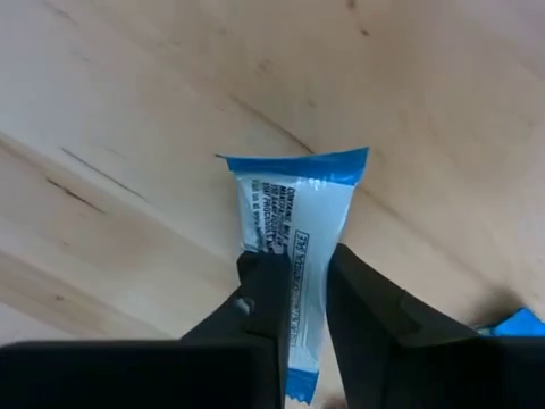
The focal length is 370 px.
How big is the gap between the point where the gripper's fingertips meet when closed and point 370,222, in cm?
2.1

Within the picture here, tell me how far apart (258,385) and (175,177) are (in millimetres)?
77

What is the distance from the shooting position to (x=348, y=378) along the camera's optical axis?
8.3 centimetres

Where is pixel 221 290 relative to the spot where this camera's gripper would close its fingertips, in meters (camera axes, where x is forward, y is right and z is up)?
(0.014, -0.029, -0.010)

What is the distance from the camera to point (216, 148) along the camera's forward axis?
0.322 ft

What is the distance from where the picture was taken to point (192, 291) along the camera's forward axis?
0.410 ft

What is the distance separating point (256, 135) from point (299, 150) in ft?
0.04

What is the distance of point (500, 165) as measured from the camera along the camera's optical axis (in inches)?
3.62

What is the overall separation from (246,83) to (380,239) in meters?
0.06

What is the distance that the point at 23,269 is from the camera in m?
0.13

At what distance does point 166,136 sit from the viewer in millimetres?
98

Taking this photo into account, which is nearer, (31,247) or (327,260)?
(327,260)

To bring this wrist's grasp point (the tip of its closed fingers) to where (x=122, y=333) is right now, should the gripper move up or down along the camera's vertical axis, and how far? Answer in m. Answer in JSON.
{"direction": "down", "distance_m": 0.030}

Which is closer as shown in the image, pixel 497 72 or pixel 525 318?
pixel 497 72

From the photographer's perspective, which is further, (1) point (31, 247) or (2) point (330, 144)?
(1) point (31, 247)

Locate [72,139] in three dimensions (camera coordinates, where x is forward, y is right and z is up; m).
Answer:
(0.101, -0.055, 0.018)

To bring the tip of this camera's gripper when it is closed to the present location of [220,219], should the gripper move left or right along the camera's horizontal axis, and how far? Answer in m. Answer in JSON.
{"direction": "left", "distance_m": 0.028}

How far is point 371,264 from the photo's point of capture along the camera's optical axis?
111 mm

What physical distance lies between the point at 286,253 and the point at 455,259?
0.169 ft

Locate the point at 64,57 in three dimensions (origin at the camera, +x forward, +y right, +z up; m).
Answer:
(0.091, -0.051, 0.036)

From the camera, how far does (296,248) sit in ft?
0.31

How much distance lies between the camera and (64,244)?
121 mm

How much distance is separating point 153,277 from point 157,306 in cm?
1.3

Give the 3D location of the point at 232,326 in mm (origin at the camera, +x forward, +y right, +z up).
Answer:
(61, -7, -20)

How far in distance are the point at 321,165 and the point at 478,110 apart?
39 mm
